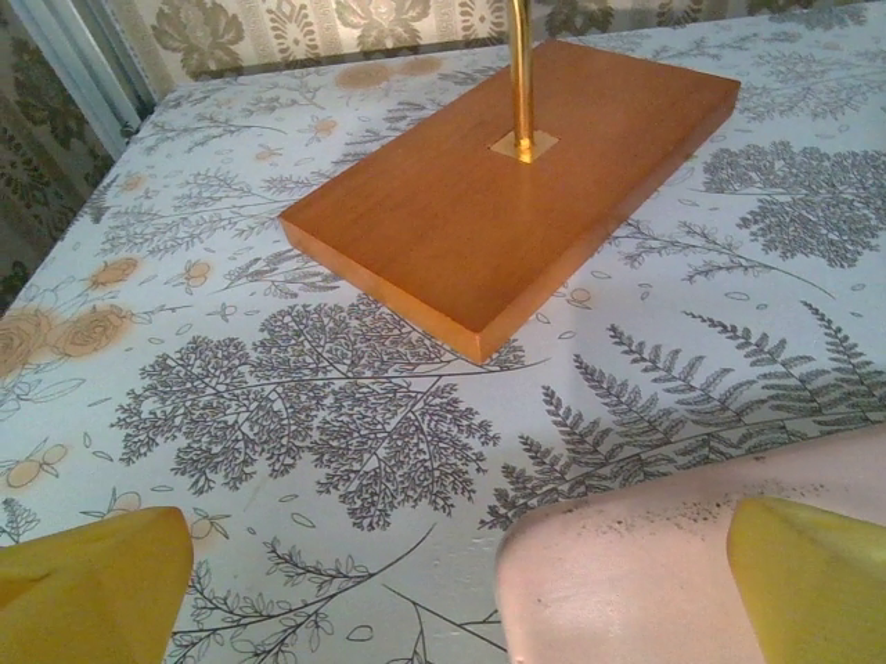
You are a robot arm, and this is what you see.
Operator: To line up sideways with the brass rod seen at (522, 100), should the gripper move to the left or to the right?
Robot: right
Operator: Compared with the pink case seen at (652, 581), is the brass rod seen at (522, 100) farther from the camera or closer to it?
Robot: farther
Operator: Hey, if I want the gripper to keep clear of the pink case seen at (652, 581), should it head down or up in the picture?
Robot: up
Operator: To place the pink case seen at (652, 581) at the brass rod seen at (522, 100), would a person move it down or up in the picture?
Robot: up
